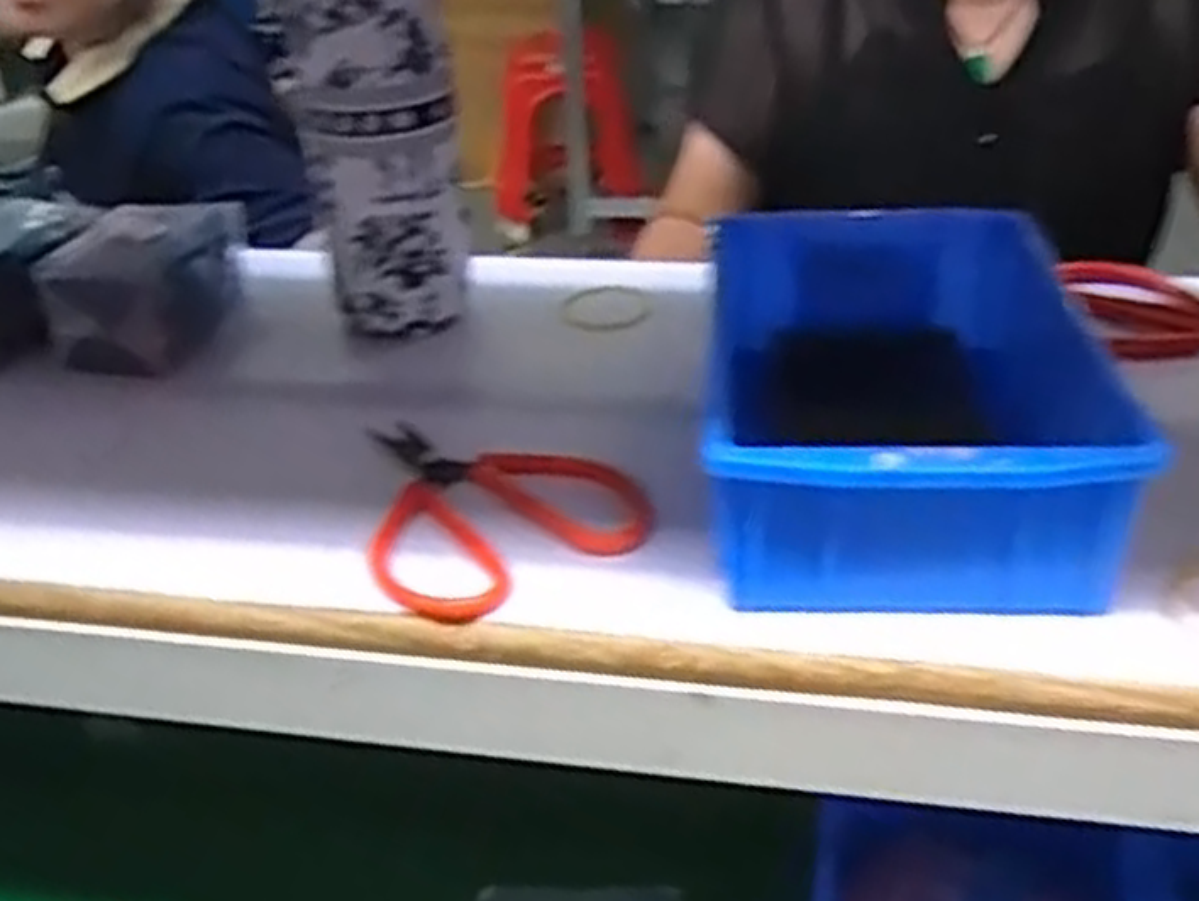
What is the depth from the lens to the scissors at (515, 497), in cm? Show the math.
Edge pixels: (369, 436), (647, 494)
Physical span parallel to the image plane ≈ 10.4 cm
Span in the image = sqrt((647 - 369)^2 + (494 - 436)^2) = 284 px
Focal length ≈ 1260 px
Distance = focal length * physical span / span in the image = 1260 * 10.4 / 284 = 46.1 cm
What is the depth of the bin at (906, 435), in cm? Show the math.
Edge pixels: (700, 447), (1172, 447)
Physical span parallel to the image plane ≈ 17.1 cm
Span in the image = 1172 - 700 = 472 px
Distance = focal length * physical span / span in the image = 1260 * 17.1 / 472 = 45.6 cm
